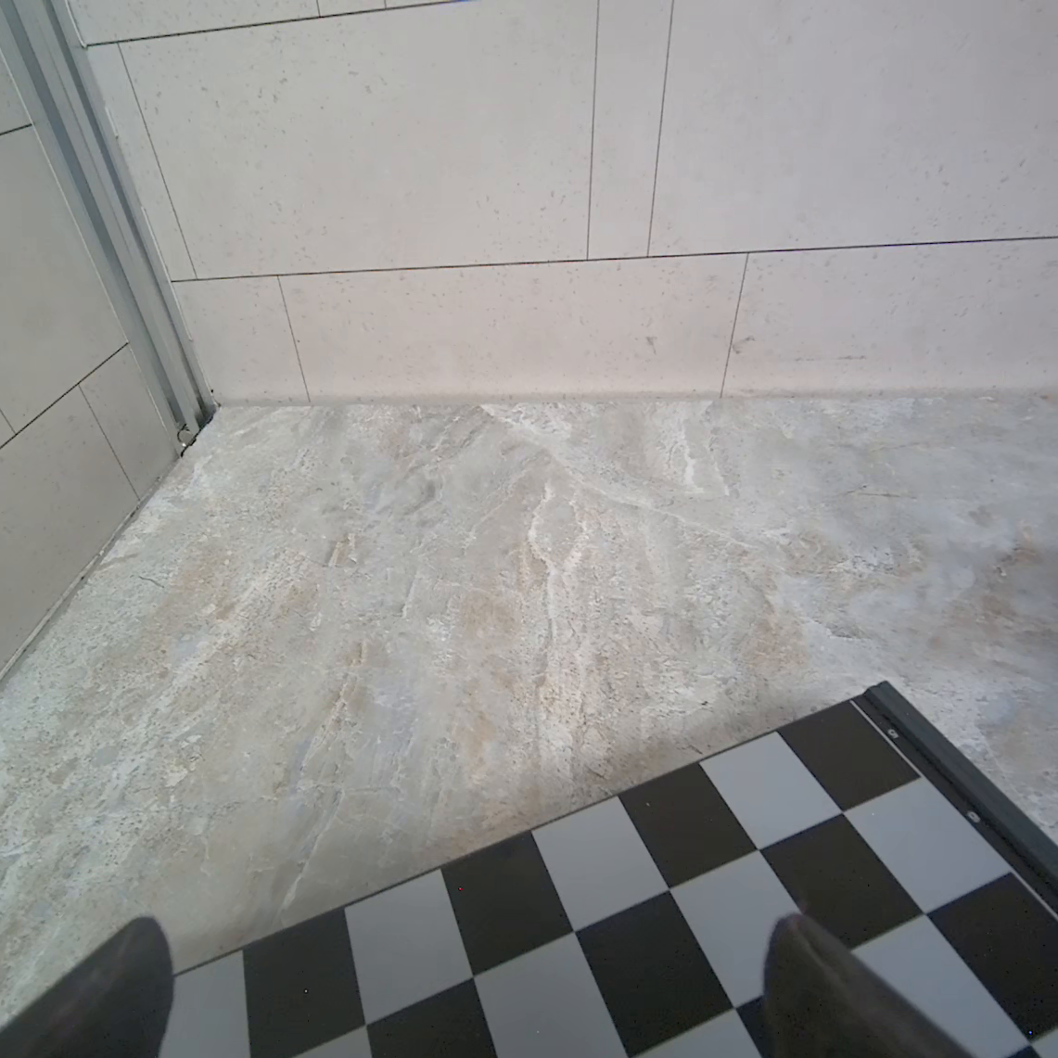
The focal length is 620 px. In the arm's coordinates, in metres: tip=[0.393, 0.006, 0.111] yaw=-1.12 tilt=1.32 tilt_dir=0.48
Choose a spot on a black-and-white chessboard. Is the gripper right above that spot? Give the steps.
Black-and-white chessboard: at (548, 975)
Going straight down, the gripper lands at: (507, 1050)
Offset right in the image ≈ 0.010 m
Offset up in the image ≈ 0.013 m
Image right, in the arm's axes = (cos(yaw), sin(yaw)) = (cos(-1.12), sin(-1.12)) = (0.436, -0.900)
Image up, in the arm's axes = (-sin(yaw), cos(yaw)) = (0.900, 0.436)
Move = offset right × image right + offset up × image up = 0.010 × (0.436, -0.900) + 0.013 × (0.900, 0.436) = (0.016, -0.003) m
Target = tip + move = (0.393, 0.006) + (0.016, -0.003) = (0.409, 0.003) m
Distance to move = √(0.016² + (-0.003)²) = 0.016 m
Lined up (within 0.02 m)? 0.016 < 0.02, so yes
